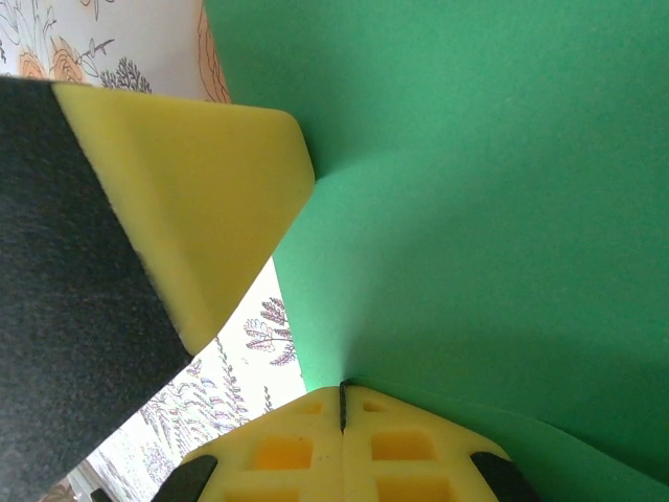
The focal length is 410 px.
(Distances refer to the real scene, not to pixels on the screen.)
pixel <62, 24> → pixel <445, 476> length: 17.0 cm
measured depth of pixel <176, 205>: 4.9 cm
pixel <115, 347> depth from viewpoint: 4.9 cm
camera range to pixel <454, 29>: 5.4 cm
